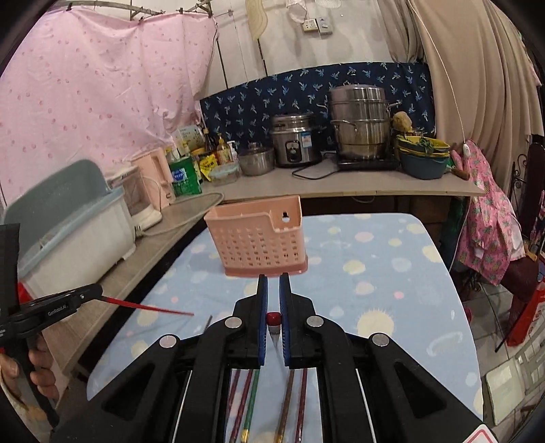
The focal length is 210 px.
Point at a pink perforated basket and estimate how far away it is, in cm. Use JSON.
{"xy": [259, 244], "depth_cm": 40.2}
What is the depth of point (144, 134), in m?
0.79
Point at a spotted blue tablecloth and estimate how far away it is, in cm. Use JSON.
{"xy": [375, 290], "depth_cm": 33.9}
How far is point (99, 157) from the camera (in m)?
0.58
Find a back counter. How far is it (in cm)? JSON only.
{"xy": [341, 184], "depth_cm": 72.8}
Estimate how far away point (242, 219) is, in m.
0.38
